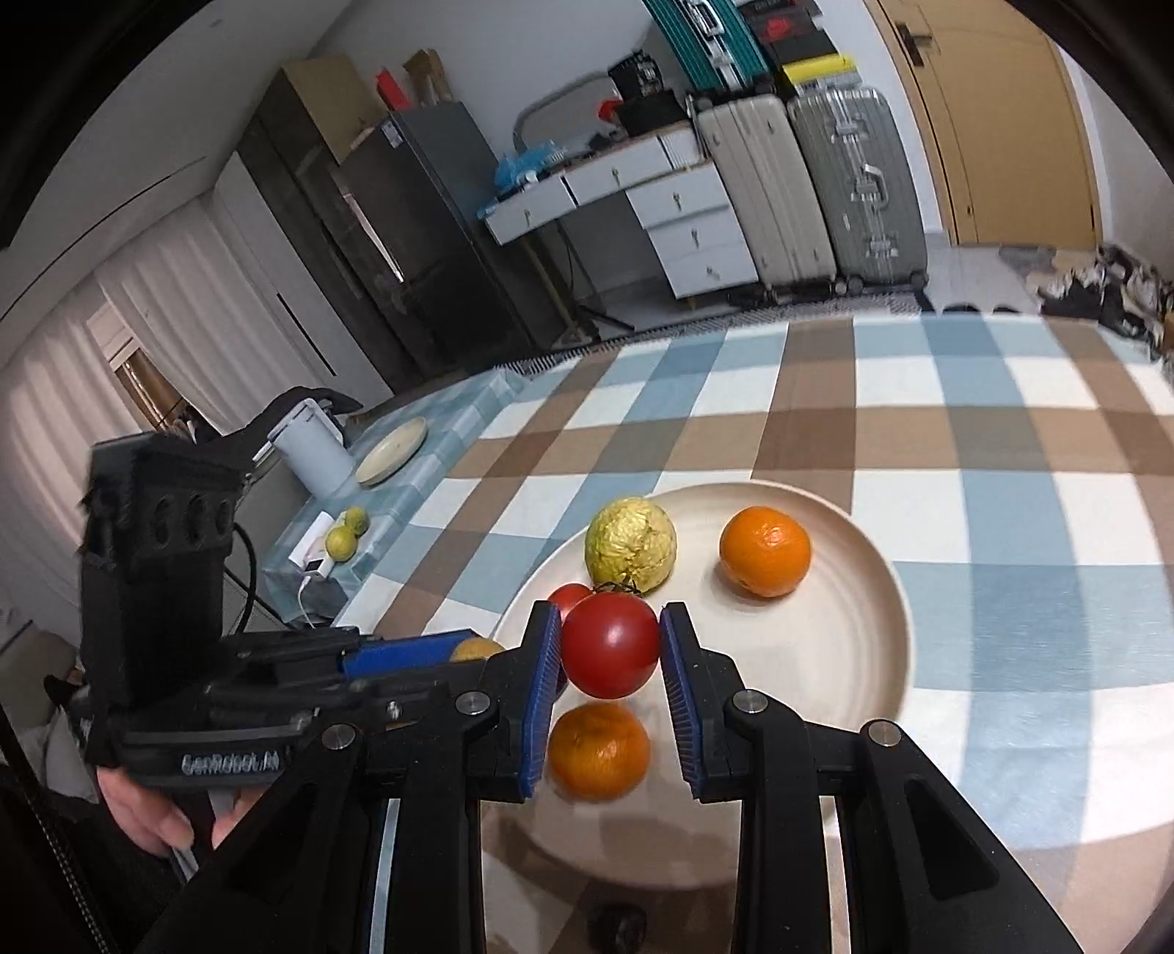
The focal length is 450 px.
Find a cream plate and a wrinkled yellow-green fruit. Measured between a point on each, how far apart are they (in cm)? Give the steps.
Cream plate: pixel (844, 646), depth ≈ 17.0 cm
Wrinkled yellow-green fruit: pixel (632, 544), depth ≈ 21.8 cm
Difference in the image plane ≈ 10.1 cm
Depth difference = 21.8 − 17.0 = 4.8 cm
Distance = √(difference in the image plane² + depth difference²) = √(10.1² + 4.8²) = 11.2 cm
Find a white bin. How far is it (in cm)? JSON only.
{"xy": [311, 448], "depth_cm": 95.6}
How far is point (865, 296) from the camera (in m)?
1.39
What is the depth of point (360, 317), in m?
2.70
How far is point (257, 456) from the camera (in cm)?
110.4
